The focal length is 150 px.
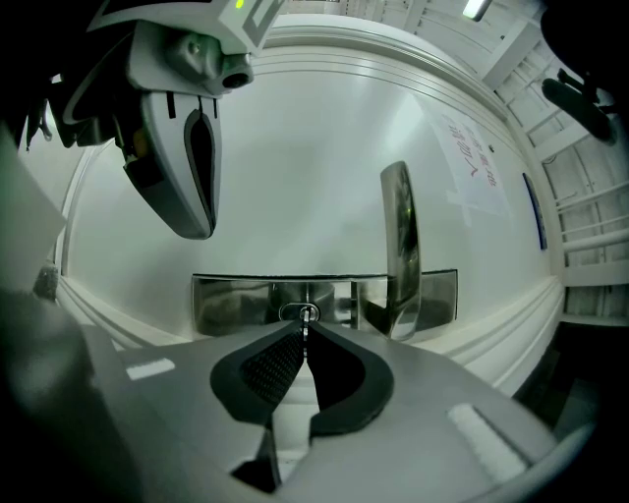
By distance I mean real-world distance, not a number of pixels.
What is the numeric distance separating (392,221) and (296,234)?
0.314ft

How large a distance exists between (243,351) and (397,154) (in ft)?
0.886

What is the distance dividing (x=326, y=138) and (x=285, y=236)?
14.8 centimetres

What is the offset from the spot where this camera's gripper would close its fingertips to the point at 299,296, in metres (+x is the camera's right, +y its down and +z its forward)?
(-0.005, -0.008, 0.033)

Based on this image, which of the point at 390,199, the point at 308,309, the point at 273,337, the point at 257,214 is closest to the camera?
the point at 273,337

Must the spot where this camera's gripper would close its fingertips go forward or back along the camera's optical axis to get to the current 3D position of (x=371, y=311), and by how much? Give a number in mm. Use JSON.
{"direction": "forward", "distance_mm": 21}

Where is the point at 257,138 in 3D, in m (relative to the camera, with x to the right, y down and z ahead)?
(-0.076, -0.156, 0.173)

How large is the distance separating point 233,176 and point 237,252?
0.325 ft

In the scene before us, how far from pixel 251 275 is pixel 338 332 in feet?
0.347

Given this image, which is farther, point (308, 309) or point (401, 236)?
point (308, 309)

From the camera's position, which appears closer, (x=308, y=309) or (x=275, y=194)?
(x=308, y=309)

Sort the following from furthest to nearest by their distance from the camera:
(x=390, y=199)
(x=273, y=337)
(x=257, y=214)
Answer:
(x=257, y=214) → (x=390, y=199) → (x=273, y=337)

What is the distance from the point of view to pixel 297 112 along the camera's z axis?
0.181 metres

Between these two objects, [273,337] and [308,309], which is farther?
[308,309]

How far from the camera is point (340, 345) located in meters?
0.075

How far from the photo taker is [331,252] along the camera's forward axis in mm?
157

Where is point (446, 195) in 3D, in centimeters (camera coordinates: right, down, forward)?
(20.0, -7.9, 16.9)

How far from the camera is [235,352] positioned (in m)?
0.062

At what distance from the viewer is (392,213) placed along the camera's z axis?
10.3cm

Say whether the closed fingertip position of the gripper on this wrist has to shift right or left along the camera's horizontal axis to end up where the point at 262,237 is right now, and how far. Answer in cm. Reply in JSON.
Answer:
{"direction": "left", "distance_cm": 4.7}

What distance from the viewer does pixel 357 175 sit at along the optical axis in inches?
6.65

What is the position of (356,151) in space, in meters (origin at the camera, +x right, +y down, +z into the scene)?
(0.059, -0.130, 0.173)

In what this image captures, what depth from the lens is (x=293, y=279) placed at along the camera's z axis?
150 millimetres

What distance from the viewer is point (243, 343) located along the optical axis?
0.071 m

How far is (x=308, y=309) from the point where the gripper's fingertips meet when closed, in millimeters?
30

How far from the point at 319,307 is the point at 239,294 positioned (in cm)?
8.3

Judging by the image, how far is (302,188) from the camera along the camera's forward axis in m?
0.165
